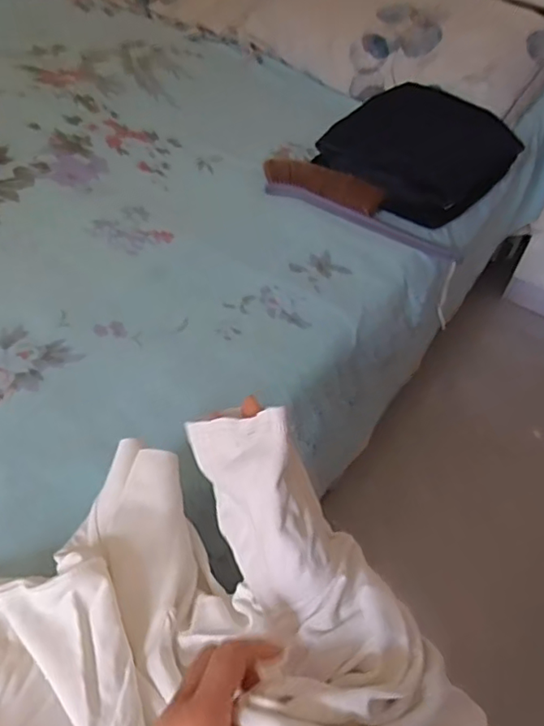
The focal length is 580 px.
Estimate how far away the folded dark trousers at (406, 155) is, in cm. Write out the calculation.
Edges: (358, 107), (485, 195)
Physical size across the line of sight ~ 27.1 cm
Size in the image = sqrt((485 - 358)**2 + (195 - 107)**2) = 155 px
Depth = focal length * physical size / size in the image = 580 * 27.1 / 155 = 101.4 cm
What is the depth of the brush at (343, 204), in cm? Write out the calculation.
Edges: (265, 178), (456, 252)
Physical size across the line of sight ~ 33.8 cm
Size in the image = sqrt((456 - 265)**2 + (252 - 178)**2) = 205 px
Depth = focal length * physical size / size in the image = 580 * 33.8 / 205 = 95.6 cm
